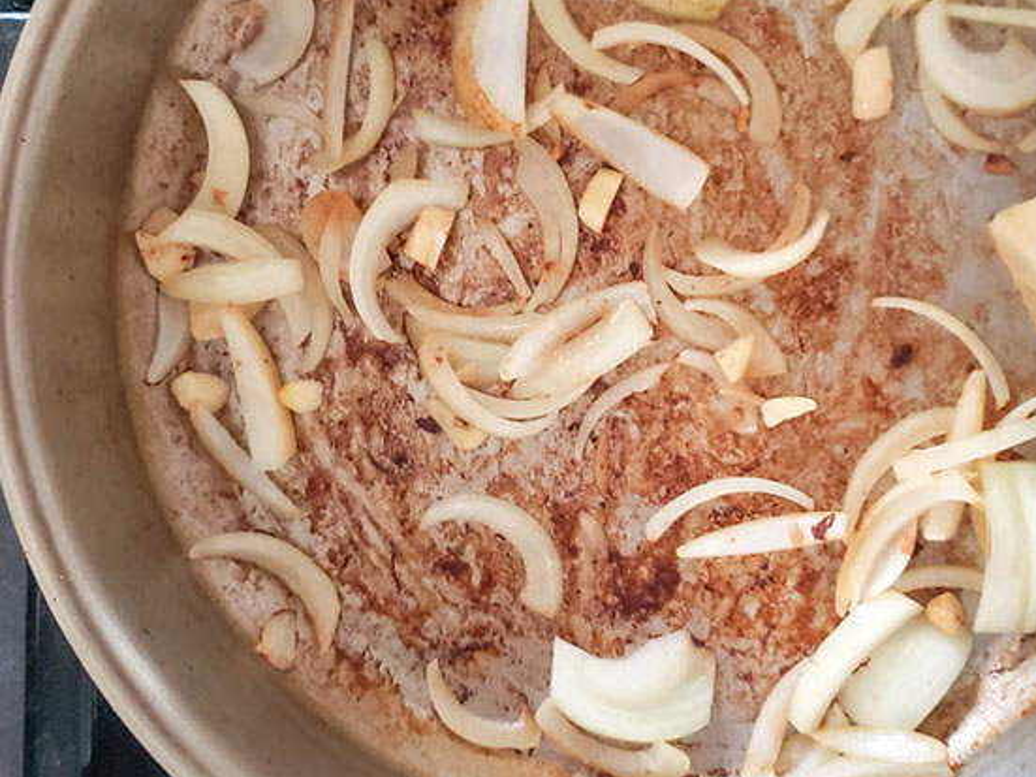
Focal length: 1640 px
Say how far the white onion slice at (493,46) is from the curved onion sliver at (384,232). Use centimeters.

I'd say 5.8 cm.

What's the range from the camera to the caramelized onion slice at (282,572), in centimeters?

About 44.6 cm.

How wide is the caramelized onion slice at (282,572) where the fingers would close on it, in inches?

0.4 in wide.

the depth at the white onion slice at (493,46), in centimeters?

About 43.9 cm from the camera.

